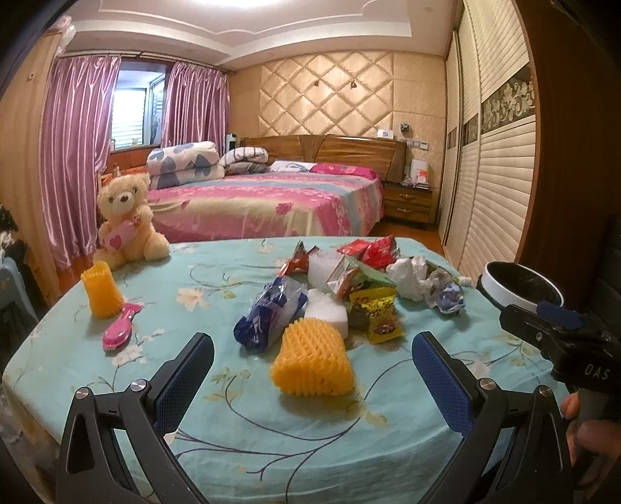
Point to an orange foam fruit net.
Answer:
[313,363]

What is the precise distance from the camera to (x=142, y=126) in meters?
2.136

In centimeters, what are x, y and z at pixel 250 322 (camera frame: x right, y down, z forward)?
(-6.8, 6.7, 26.5)

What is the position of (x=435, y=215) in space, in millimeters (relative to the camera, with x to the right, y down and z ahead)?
(1203, -459, 2171)

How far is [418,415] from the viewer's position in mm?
186

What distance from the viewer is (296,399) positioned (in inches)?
8.43

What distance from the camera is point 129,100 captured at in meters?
1.839

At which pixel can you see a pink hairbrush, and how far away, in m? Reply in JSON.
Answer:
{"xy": [118, 332], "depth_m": 0.254}

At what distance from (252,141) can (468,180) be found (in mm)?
2541

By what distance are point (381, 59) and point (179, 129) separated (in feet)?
7.984

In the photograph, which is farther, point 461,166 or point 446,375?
point 461,166

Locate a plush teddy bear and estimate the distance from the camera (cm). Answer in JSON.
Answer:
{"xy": [126, 219], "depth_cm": 42.0}

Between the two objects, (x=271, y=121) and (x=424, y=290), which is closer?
(x=424, y=290)

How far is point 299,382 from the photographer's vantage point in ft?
0.681

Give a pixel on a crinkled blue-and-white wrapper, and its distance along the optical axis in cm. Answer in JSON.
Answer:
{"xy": [268, 314], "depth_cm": 27.0}

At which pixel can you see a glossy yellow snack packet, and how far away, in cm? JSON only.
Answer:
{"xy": [377, 314], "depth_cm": 28.2}

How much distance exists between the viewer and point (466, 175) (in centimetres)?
123.0

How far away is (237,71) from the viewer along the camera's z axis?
8.586ft

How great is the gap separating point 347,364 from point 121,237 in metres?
0.508

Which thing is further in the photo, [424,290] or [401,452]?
[424,290]

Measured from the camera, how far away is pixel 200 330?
290 mm

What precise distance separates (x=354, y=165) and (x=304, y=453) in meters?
2.535

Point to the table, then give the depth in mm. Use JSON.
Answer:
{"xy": [248, 434], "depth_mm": 176}
